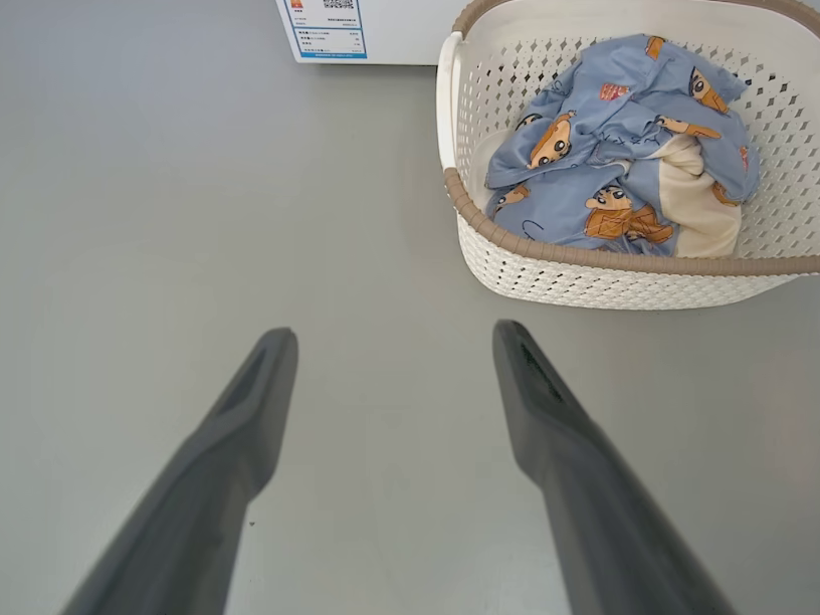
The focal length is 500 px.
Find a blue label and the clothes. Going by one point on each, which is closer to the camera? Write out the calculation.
Blue label: pixel (319, 6), depth ≈ 40.1 cm
Clothes: pixel (622, 152), depth ≈ 34.0 cm
Comparison: 34.0 < 40.1
Closer: clothes
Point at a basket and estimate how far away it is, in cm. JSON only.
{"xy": [673, 266], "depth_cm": 26.2}
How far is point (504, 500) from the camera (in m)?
0.34
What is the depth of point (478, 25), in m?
0.34
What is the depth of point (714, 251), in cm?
35.5
